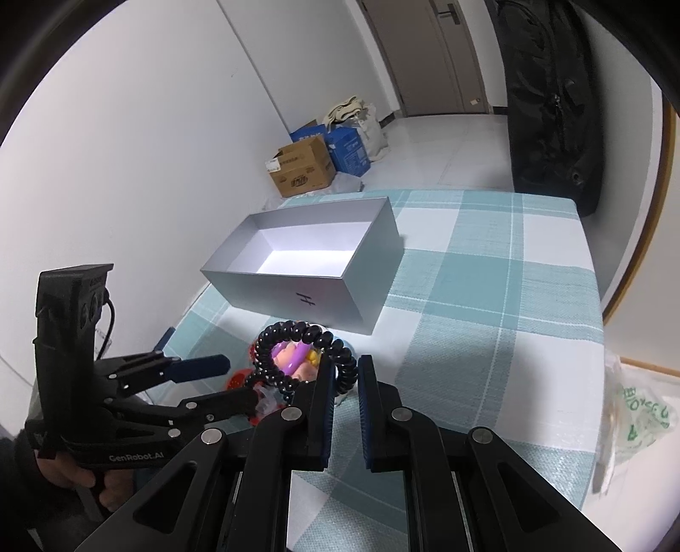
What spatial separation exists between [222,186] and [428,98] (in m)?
2.02

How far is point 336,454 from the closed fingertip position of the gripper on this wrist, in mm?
69

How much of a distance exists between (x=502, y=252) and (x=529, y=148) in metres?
0.27

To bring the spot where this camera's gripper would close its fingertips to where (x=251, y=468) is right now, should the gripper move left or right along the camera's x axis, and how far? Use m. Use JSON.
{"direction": "left", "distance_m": 0.025}

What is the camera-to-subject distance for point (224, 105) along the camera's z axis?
882mm

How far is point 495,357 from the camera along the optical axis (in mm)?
151

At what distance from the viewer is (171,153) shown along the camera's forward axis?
0.78 m

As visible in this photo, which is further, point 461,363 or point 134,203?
point 134,203

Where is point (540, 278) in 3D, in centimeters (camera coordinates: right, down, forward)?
(15.8, -1.3, 17.1)

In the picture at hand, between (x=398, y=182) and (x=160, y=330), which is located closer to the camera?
(x=160, y=330)

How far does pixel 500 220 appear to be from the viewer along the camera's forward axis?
0.23 meters

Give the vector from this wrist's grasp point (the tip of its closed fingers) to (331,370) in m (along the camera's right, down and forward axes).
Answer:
(-0.008, -0.005, -0.025)

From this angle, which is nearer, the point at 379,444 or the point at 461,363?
the point at 379,444

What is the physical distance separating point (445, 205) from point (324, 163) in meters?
1.00

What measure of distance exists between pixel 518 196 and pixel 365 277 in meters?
0.22

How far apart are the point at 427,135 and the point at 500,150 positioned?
61.6 cm

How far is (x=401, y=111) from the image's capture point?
2.05m

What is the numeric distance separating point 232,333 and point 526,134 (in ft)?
1.64

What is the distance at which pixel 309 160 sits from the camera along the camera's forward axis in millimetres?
1052

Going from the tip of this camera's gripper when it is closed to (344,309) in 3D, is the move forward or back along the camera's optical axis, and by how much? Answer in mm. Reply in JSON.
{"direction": "forward", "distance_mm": 56}

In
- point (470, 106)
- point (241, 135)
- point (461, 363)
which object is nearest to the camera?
point (461, 363)

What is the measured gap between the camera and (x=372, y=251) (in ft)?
0.62

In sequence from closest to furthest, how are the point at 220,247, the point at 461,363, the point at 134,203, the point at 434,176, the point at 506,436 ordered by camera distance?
the point at 506,436 < the point at 461,363 < the point at 220,247 < the point at 134,203 < the point at 434,176

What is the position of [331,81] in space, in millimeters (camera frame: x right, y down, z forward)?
(-107, -1483, 1372)

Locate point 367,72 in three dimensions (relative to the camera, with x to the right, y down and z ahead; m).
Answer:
(0.179, -1.921, 1.651)

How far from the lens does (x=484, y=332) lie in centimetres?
16.5

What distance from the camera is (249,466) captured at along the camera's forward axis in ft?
0.17
